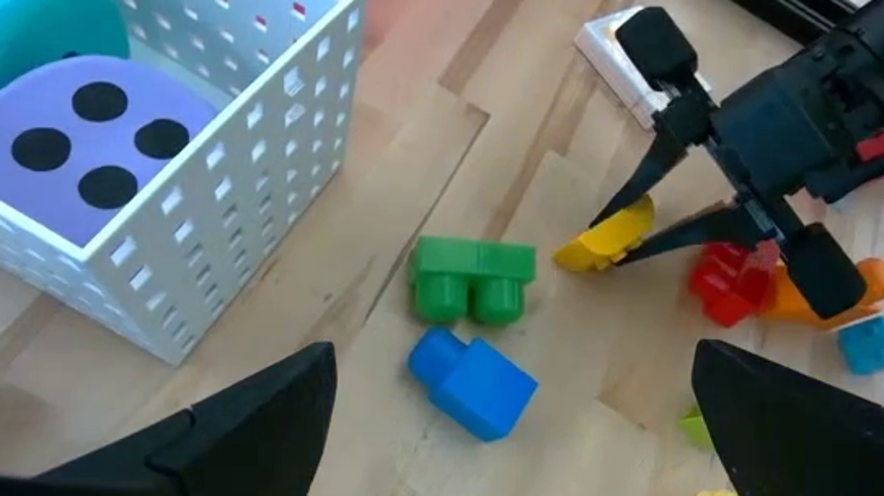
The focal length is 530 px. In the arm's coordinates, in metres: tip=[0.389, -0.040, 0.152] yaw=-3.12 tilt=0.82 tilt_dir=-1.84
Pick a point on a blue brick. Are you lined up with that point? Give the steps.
Blue brick: at (470, 382)
Where the gripper would land if lowered vertically: (391, 445)
Gap right in the image: about 0.031 m
Gap up in the image: about 0.025 m
Image right, in the arm's axes = (cos(yaw), sin(yaw)) = (cos(-3.12), sin(-3.12)) = (-1.000, -0.022)
Image up, in the arm's axes = (-sin(yaw), cos(yaw)) = (0.022, -1.000)
Move = gap right * image right + gap up * image up = 0.031 * (-1.000, -0.022) + 0.025 * (0.022, -1.000) = (-0.030, -0.026) m
Goal = tip + move = (0.389, -0.040) + (-0.030, -0.026) = (0.359, -0.066) m
Length of the move = sqrt((-0.030)^2 + (-0.026)^2) = 0.040 m
Lined up (within 0.02 m)? 0.040 >= 0.02, so no
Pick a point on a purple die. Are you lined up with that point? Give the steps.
Purple die: at (82, 126)
Where the gripper would land if lowered vertically: (391, 445)
Gap right in the image: about -0.129 m
Gap up in the image: about 0.094 m
Image right, in the arm's axes = (cos(yaw), sin(yaw)) = (cos(-3.12), sin(-3.12)) = (-1.000, -0.022)
Image up, in the arm's axes = (-sin(yaw), cos(yaw)) = (0.022, -1.000)
Move = gap right * image right + gap up * image up = -0.129 * (-1.000, -0.022) + 0.094 * (0.022, -1.000) = (0.131, -0.091) m
Goal = tip + move = (0.389, -0.040) + (0.131, -0.091) = (0.520, -0.131) m
Length of the move = sqrt(0.131^2 + (-0.091)^2) = 0.160 m
Lined up (within 0.02 m)? 0.160 >= 0.02, so no
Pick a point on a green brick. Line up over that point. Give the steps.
Green brick: at (475, 279)
Where the gripper would land if lowered vertically: (391, 445)
Gap right in the image: about 0.035 m
Gap up in the image: about 0.080 m
Image right, in the arm's axes = (cos(yaw), sin(yaw)) = (cos(-3.12), sin(-3.12)) = (-1.000, -0.022)
Image up, in the arm's axes = (-sin(yaw), cos(yaw)) = (0.022, -1.000)
Move = gap right * image right + gap up * image up = 0.035 * (-1.000, -0.022) + 0.080 * (0.022, -1.000) = (-0.033, -0.081) m
Goal = tip + move = (0.389, -0.040) + (-0.033, -0.081) = (0.356, -0.121) m
Length of the move = sqrt((-0.033)^2 + (-0.081)^2) = 0.087 m
Lined up to begin with (within 0.02 m)? 0.087 >= 0.02, so no
